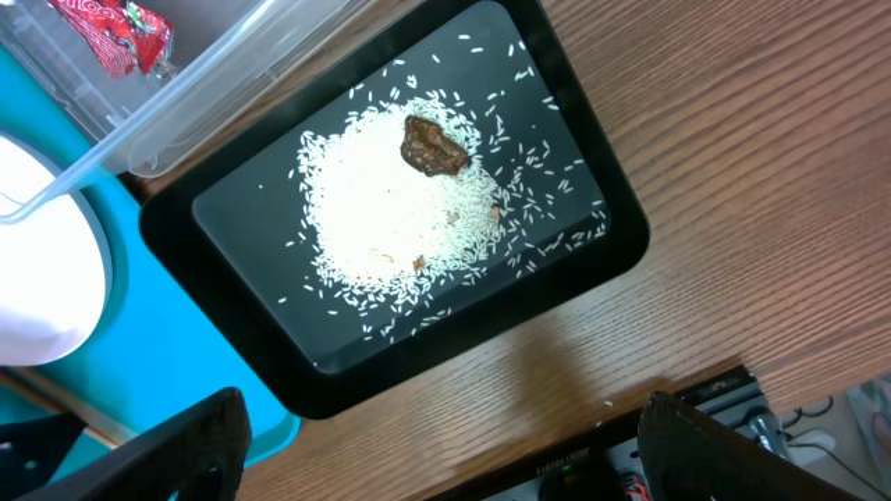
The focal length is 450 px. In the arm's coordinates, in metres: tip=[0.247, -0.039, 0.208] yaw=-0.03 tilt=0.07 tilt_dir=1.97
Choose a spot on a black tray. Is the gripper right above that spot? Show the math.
Black tray: at (217, 223)
Where the gripper would land: (454, 186)
Error right in the image ≈ -0.166 m
Error up in the image ≈ -0.029 m
Image right, in the arm's axes = (cos(yaw), sin(yaw)) = (cos(-0.03), sin(-0.03)) = (1.000, -0.030)
Image up, in the arm's axes = (-sin(yaw), cos(yaw)) = (0.030, 1.000)
Move = error right × image right + error up × image up = -0.166 × (1.000, -0.030) + (-0.029) × (0.030, 1.000) = (-0.167, -0.024) m
Goal = tip + move = (0.247, -0.039) + (-0.167, -0.024) = (0.080, -0.063) m
Length of the move = √((-0.167)² + (-0.024)²) = 0.169 m
Lined up (within 0.02 m)? 0.169 ≥ 0.02, so no
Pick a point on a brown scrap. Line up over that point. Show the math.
Brown scrap: at (432, 152)
Where the gripper would land: (454, 186)
Error right in the image ≈ -0.013 m
Error up in the image ≈ 0.026 m
Image right, in the arm's axes = (cos(yaw), sin(yaw)) = (cos(-0.03), sin(-0.03)) = (1.000, -0.030)
Image up, in the arm's axes = (-sin(yaw), cos(yaw)) = (0.030, 1.000)
Move = error right × image right + error up × image up = -0.013 × (1.000, -0.030) + 0.026 × (0.030, 1.000) = (-0.012, 0.026) m
Goal = tip + move = (0.247, -0.039) + (-0.012, 0.026) = (0.235, -0.013) m
Length of the move = √((-0.012)² + 0.026²) = 0.029 m
Lined up already (within 0.02 m)? 0.029 ≥ 0.02, so no
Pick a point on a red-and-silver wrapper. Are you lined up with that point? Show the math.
Red-and-silver wrapper: at (125, 32)
Where the gripper would land: (454, 186)
Error right in the image ≈ -0.168 m
Error up in the image ≈ 0.089 m
Image right, in the arm's axes = (cos(yaw), sin(yaw)) = (cos(-0.03), sin(-0.03)) = (1.000, -0.030)
Image up, in the arm's axes = (-sin(yaw), cos(yaw)) = (0.030, 1.000)
Move = error right × image right + error up × image up = -0.168 × (1.000, -0.030) + 0.089 × (0.030, 1.000) = (-0.165, 0.094) m
Goal = tip + move = (0.247, -0.039) + (-0.165, 0.094) = (0.082, 0.055) m
Length of the move = √((-0.165)² + 0.094²) = 0.190 m
Lined up (within 0.02 m)? 0.190 ≥ 0.02, so no
